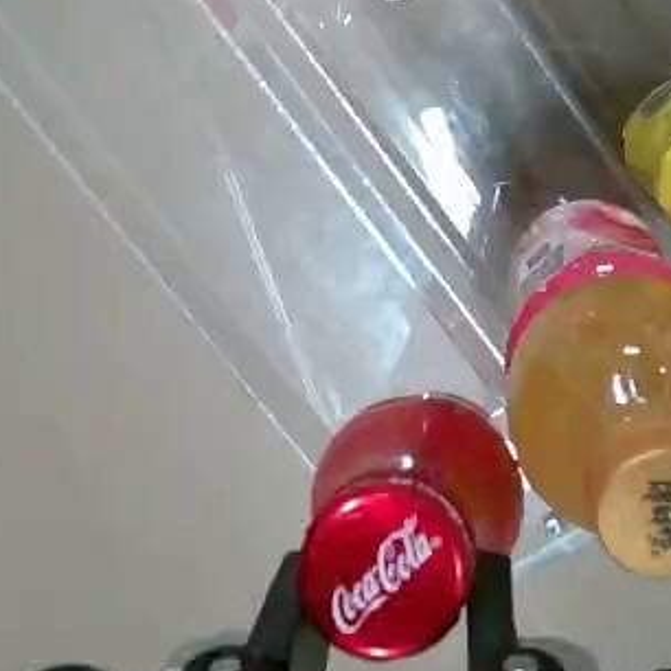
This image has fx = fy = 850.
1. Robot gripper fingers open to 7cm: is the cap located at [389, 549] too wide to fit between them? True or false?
False.
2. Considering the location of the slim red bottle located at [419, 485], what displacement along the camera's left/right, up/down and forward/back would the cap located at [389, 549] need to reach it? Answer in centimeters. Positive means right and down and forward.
+0.5, -0.9, +0.3
